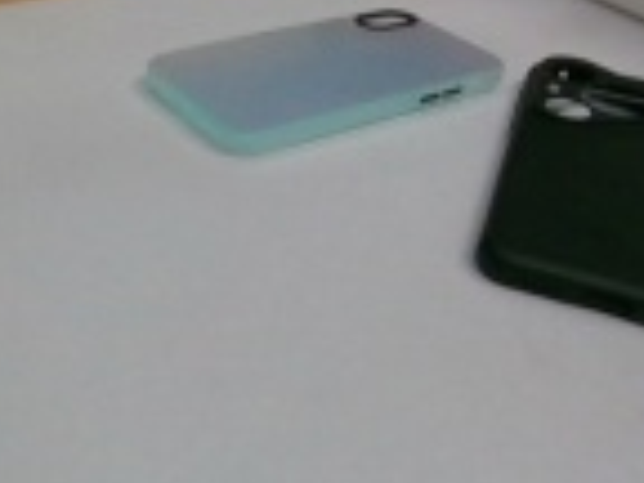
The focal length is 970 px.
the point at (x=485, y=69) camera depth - 44 centimetres
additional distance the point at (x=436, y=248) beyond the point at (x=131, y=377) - 7 centimetres
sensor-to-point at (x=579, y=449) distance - 28 centimetres
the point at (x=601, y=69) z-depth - 45 centimetres
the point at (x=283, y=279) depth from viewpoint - 32 centimetres
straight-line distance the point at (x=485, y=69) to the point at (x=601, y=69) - 5 centimetres
